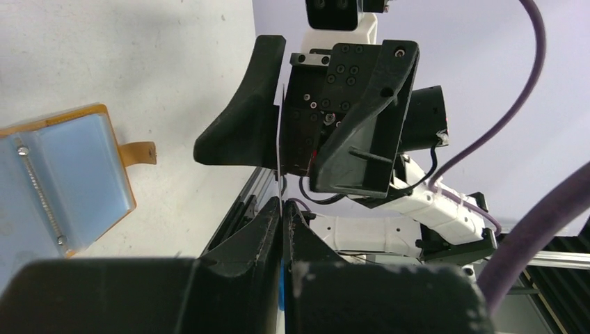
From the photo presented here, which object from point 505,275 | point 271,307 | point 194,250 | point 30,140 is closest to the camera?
point 505,275

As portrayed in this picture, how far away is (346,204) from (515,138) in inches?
17.61

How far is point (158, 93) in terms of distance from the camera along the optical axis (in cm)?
34.0

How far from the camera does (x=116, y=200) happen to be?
0.27m

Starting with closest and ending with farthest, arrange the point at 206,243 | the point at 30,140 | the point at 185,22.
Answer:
the point at 30,140, the point at 185,22, the point at 206,243

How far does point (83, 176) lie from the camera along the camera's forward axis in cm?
23.3

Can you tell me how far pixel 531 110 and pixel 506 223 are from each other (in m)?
0.32

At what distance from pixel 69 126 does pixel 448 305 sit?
0.873ft

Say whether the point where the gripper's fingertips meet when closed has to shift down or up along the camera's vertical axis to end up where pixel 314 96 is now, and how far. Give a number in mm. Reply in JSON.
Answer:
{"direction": "up", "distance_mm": 73}

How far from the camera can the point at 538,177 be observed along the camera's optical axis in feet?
2.44

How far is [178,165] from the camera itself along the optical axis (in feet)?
1.26

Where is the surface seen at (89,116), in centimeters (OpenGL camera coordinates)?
(-16.4, 4.4, -23.9)

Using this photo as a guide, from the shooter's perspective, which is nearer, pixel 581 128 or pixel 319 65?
pixel 319 65

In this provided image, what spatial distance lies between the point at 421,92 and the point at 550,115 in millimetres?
616

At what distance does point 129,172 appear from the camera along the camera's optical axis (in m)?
0.30

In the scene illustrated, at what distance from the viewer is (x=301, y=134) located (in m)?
0.23

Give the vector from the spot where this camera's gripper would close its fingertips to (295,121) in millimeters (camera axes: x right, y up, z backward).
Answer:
(7, 55, -81)

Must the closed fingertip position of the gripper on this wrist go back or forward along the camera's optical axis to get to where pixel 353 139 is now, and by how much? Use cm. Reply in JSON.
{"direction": "forward", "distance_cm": 1.9}

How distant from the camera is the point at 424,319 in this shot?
0.03 metres

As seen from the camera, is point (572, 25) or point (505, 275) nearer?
point (505, 275)

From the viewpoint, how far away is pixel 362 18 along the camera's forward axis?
0.23m

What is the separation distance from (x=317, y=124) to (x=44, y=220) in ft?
0.67

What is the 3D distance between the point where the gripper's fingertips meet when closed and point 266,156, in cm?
9.0

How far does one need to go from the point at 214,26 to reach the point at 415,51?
1.253ft

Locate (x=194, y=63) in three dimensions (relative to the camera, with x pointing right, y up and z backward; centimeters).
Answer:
(-13.8, 14.9, -41.8)

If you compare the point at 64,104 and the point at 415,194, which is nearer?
the point at 64,104

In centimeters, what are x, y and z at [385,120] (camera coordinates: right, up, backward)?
(6.0, 3.3, -19.5)
